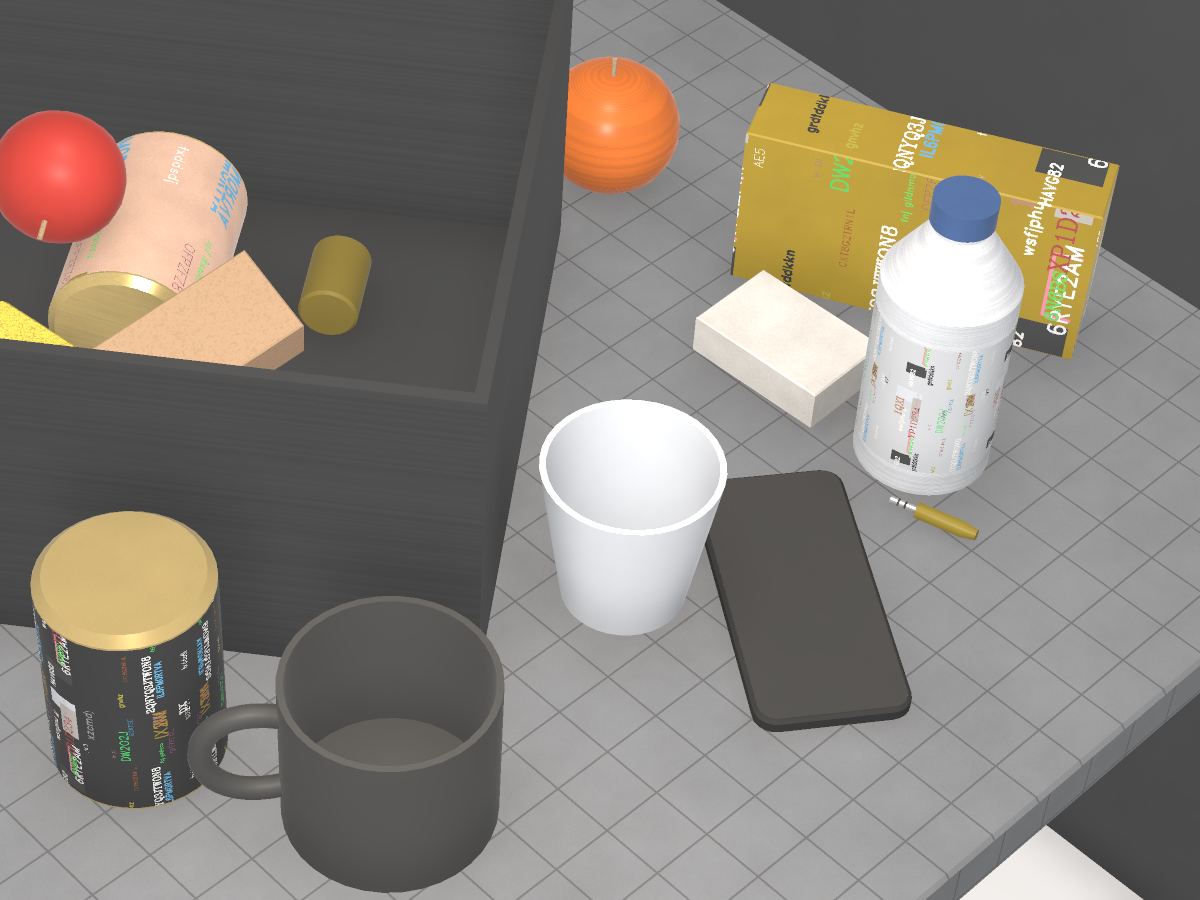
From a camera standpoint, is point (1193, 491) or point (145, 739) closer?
point (145, 739)

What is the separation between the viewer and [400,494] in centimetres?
119.3

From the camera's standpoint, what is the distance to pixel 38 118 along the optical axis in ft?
4.352

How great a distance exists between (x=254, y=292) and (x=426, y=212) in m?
0.181

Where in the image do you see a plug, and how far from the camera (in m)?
(938, 519), 1.345 m

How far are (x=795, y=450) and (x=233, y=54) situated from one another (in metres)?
0.334

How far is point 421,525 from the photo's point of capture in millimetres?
1205

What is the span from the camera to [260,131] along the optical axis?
1.450 m

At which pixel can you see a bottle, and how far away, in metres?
(939, 345), 1.297 metres

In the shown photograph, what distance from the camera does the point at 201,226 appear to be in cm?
137.1

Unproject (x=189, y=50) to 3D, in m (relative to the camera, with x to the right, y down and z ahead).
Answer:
(-0.200, -0.194, 1.418)

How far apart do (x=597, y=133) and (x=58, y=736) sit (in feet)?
1.439

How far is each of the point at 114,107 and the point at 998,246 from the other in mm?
454

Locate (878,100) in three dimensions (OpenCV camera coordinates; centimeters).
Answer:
(17.6, -22.1, 184.4)

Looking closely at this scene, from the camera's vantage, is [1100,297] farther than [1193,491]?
Yes

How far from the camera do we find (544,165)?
4.311 ft

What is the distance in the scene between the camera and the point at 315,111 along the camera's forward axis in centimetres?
143.7

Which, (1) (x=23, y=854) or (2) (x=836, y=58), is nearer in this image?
(1) (x=23, y=854)

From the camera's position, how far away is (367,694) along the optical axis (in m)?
1.236
